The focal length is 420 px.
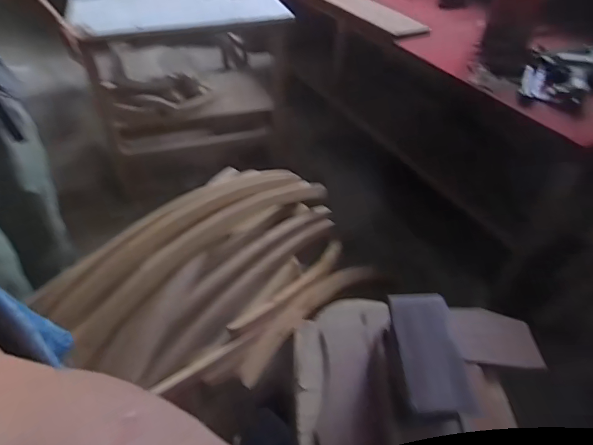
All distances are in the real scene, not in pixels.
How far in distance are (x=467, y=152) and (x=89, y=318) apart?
143.3cm

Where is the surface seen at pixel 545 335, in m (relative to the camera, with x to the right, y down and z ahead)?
(0.856, 0.389, 1.451)

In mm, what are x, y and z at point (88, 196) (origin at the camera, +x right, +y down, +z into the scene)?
(-1201, -150, 2438)

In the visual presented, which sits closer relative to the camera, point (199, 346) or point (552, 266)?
point (199, 346)

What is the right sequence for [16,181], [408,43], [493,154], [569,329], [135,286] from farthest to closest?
[408,43] > [493,154] > [569,329] > [16,181] > [135,286]

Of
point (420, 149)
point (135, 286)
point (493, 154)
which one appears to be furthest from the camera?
point (420, 149)

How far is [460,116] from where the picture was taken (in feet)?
5.333

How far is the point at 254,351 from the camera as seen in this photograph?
3.131ft

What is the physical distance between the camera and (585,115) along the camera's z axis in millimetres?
1210

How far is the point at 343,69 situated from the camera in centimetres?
207.3

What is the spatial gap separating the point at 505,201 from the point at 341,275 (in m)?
0.750

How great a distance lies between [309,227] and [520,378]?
0.633 metres

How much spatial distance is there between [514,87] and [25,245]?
144.7cm

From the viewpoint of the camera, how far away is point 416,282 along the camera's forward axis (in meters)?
2.083

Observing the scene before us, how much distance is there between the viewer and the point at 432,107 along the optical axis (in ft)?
5.715

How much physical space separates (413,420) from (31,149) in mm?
1044

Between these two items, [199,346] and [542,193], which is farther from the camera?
[542,193]

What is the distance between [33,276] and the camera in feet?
3.569

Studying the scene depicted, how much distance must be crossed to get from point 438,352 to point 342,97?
1.653 m

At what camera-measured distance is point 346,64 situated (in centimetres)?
204.6

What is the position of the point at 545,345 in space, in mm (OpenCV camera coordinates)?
(848, 417, 1433)

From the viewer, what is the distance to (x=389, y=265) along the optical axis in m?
2.192

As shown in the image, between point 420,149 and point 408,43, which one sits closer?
point 408,43
